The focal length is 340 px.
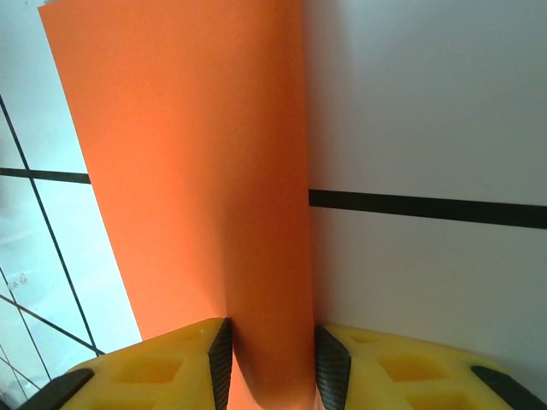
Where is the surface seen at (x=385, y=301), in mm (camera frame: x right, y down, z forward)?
(23, 19, 69)

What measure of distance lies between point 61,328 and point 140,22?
183 mm

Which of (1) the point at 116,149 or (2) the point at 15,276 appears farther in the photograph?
(2) the point at 15,276

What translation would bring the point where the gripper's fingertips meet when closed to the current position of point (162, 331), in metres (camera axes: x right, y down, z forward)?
(-0.040, 0.008, 0.022)

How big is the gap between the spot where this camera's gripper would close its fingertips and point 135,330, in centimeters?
7.3

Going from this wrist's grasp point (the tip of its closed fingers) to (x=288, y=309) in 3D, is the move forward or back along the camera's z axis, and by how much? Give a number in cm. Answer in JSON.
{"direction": "back", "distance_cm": 1.7}

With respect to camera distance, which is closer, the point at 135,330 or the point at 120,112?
the point at 120,112

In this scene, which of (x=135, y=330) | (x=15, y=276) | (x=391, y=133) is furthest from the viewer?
(x=15, y=276)

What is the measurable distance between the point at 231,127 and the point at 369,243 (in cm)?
3.5

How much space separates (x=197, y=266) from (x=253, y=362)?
2.9 cm

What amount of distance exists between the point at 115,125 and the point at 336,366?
0.080 metres

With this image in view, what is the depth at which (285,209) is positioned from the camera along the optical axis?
68mm

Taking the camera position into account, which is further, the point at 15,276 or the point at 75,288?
the point at 15,276

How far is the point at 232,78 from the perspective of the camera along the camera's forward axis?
0.062 metres

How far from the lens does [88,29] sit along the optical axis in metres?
0.081

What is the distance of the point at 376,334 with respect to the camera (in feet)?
0.245

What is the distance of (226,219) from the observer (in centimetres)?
7.6

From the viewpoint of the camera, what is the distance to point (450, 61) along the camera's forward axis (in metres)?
0.048

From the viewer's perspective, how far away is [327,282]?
0.075 metres

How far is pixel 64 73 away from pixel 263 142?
0.225 feet

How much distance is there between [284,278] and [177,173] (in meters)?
0.035

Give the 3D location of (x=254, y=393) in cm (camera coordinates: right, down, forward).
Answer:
(-0.5, 5.1, 9.3)

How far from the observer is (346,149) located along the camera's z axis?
61 mm

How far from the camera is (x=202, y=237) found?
0.083 metres

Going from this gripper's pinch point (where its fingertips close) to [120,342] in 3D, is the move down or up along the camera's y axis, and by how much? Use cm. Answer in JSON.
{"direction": "down", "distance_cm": 2.5}

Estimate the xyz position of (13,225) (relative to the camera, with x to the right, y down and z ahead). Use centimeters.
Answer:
(-12.9, 0.8, 16.5)

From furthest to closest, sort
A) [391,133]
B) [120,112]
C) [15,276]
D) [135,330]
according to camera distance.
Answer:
[15,276] > [135,330] > [120,112] > [391,133]
